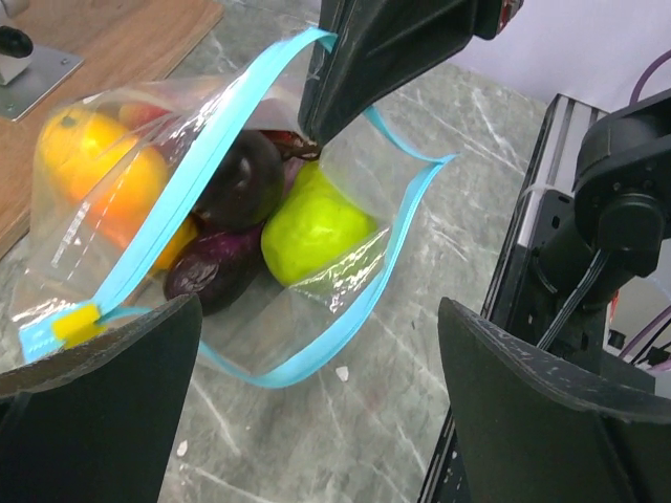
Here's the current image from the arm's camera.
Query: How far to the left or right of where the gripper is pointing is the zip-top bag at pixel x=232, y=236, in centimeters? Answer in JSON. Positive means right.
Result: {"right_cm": -5.9}
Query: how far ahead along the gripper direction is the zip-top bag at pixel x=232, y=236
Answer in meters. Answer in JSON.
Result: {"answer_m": 0.102}
